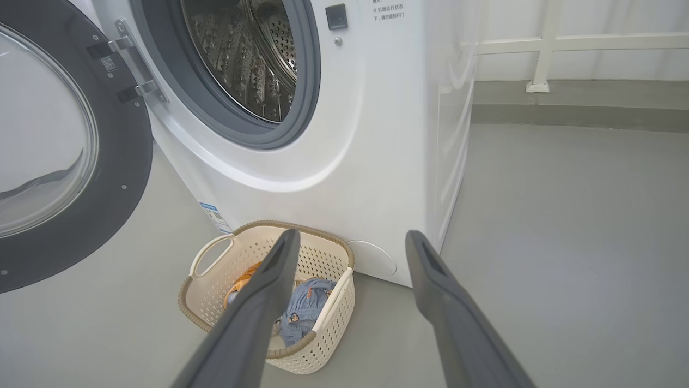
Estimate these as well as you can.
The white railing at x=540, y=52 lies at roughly 935 mm from the camera.
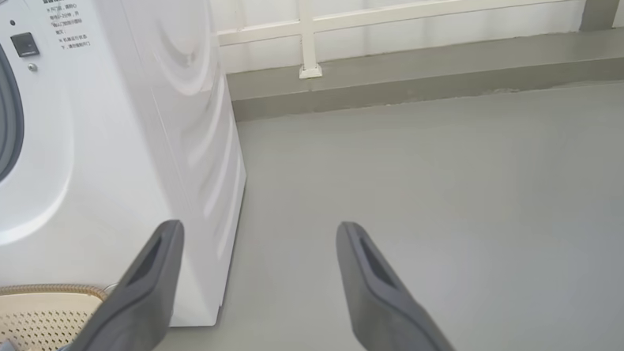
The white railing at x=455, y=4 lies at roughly 1230 mm from the camera.
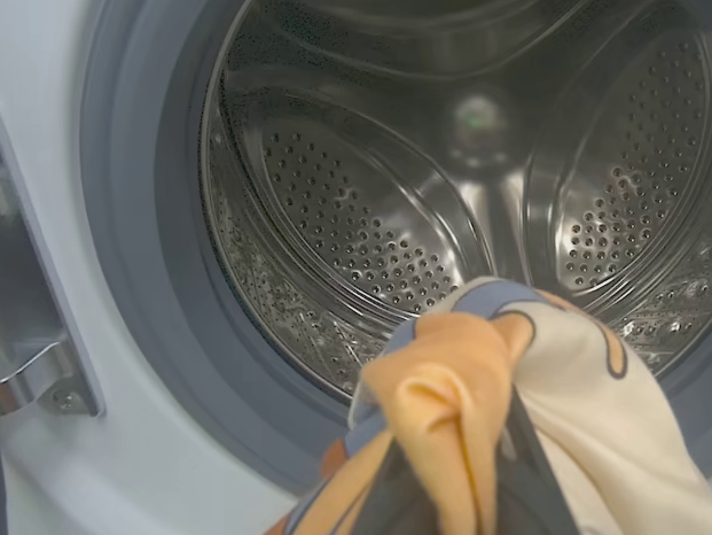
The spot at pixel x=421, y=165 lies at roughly 584 mm from the camera.
